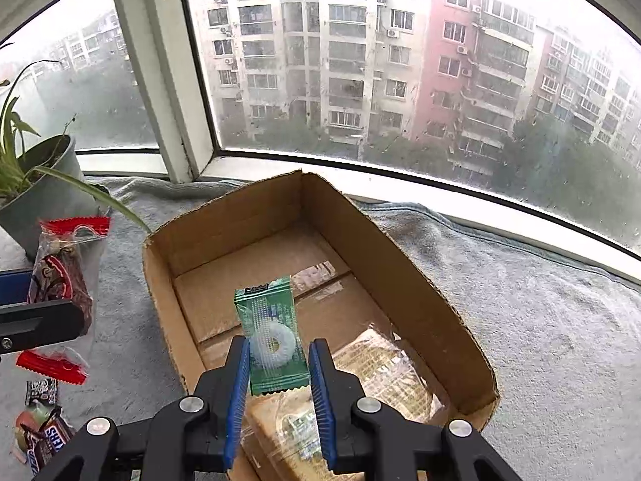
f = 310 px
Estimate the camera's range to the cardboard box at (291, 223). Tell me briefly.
It's roughly 31.2 centimetres from the lens.
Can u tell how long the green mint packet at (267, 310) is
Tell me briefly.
It's about 4.4 centimetres long.
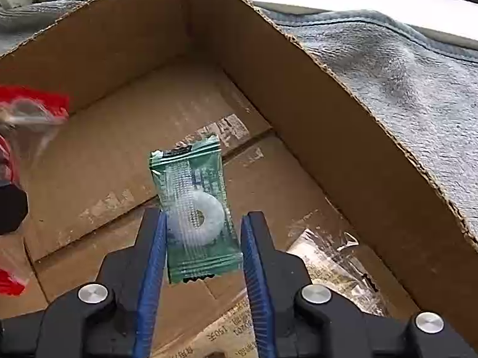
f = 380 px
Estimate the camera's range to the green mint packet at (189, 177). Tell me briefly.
It's roughly 12.2 centimetres from the lens.
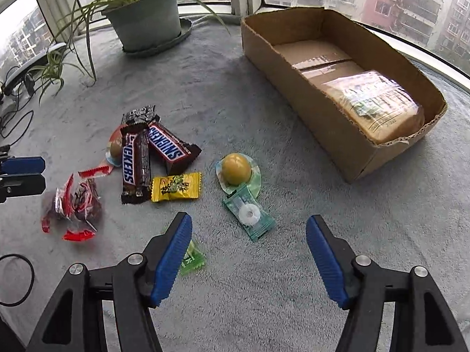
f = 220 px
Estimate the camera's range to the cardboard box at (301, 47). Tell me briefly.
It's roughly 30.2 centimetres from the lens.
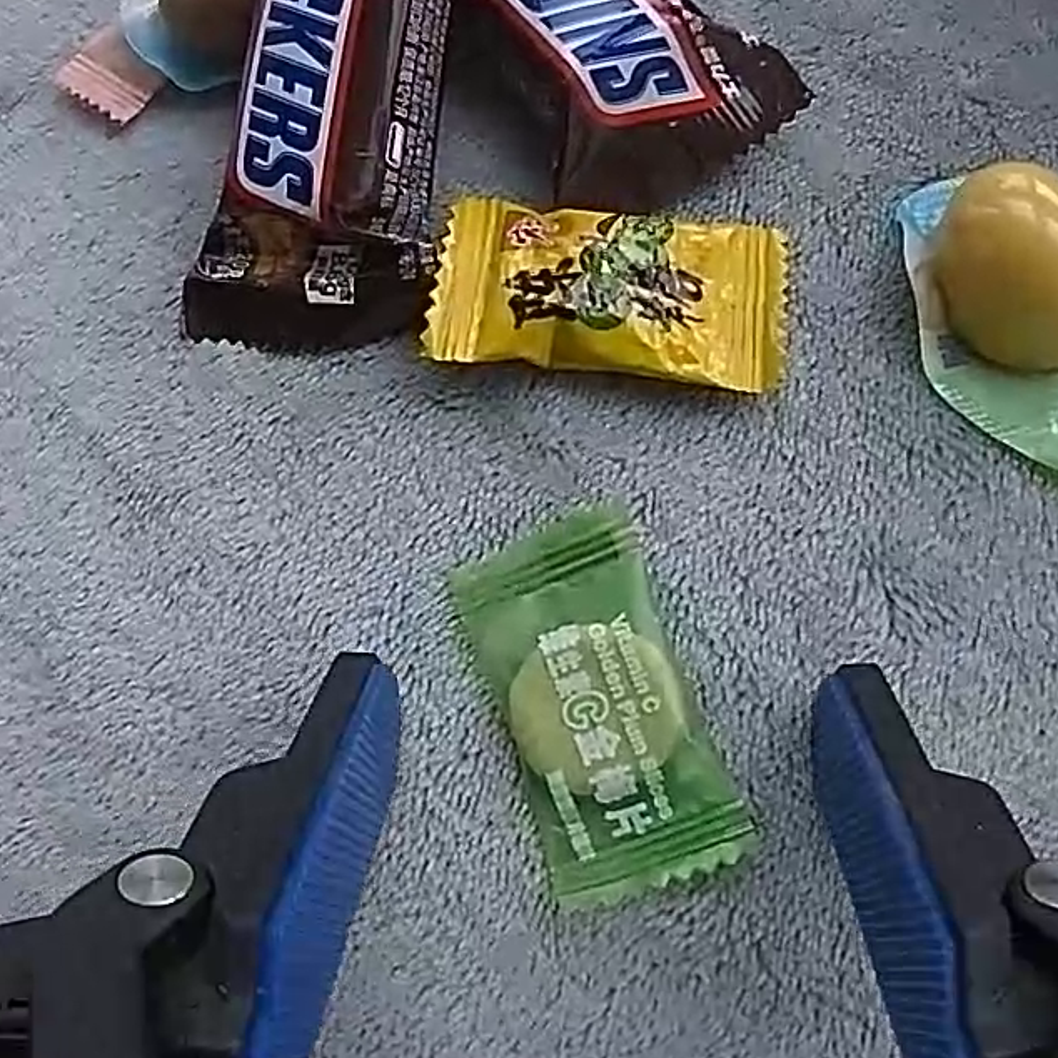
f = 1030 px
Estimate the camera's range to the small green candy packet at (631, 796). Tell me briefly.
It's roughly 11.7 centimetres from the lens.
